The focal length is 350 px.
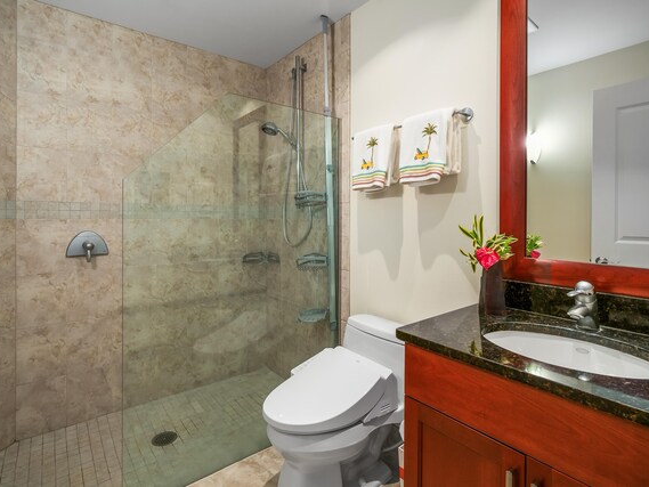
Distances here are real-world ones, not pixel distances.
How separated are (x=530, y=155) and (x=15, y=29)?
8.56ft

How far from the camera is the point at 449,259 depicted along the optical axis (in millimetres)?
1516

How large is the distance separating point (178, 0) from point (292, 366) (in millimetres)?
2091

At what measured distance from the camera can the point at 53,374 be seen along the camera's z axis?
6.75 feet

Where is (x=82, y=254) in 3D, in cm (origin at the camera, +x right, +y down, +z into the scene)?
(-143, 7, 211)

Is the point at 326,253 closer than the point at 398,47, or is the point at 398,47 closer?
the point at 398,47

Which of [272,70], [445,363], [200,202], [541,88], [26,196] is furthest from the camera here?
[272,70]

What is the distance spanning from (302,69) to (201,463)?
2.35 meters

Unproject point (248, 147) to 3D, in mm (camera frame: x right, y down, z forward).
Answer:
(-364, -457, 1689)

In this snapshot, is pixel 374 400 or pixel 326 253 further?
pixel 326 253

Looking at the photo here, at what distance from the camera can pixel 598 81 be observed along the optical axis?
3.57 ft

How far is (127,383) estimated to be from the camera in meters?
1.74

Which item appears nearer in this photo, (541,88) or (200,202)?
(541,88)

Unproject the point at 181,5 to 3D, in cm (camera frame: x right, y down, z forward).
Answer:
(-78, -131, 195)

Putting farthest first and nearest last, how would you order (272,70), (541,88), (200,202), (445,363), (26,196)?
1. (272,70)
2. (26,196)
3. (200,202)
4. (541,88)
5. (445,363)

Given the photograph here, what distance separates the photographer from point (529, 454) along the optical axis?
733mm

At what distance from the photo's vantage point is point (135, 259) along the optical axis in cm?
174

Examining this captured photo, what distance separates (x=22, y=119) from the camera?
194 centimetres

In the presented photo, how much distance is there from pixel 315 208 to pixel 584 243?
4.17ft

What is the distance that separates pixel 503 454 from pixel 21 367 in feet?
7.90

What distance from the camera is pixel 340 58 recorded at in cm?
208

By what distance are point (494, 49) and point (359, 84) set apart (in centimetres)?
77

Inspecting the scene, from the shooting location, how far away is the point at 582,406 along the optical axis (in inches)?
26.0
